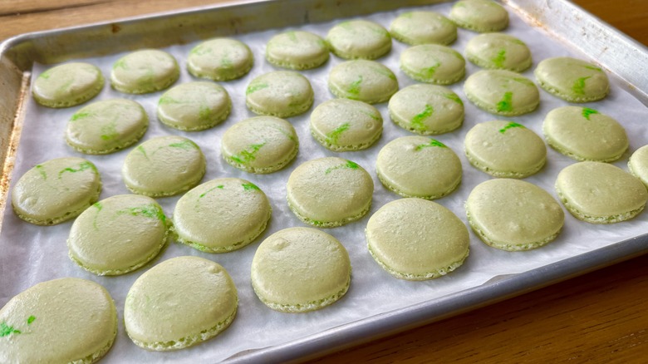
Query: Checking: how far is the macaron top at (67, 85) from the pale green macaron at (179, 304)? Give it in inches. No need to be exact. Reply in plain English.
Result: About 7 in apart.
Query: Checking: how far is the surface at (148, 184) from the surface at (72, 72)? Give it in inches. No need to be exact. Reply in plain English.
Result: About 4 in apart.
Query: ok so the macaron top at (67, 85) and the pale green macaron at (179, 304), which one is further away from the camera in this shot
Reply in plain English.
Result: I'd go with the macaron top.
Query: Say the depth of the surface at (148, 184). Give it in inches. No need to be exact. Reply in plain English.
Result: Looks like 11 in.
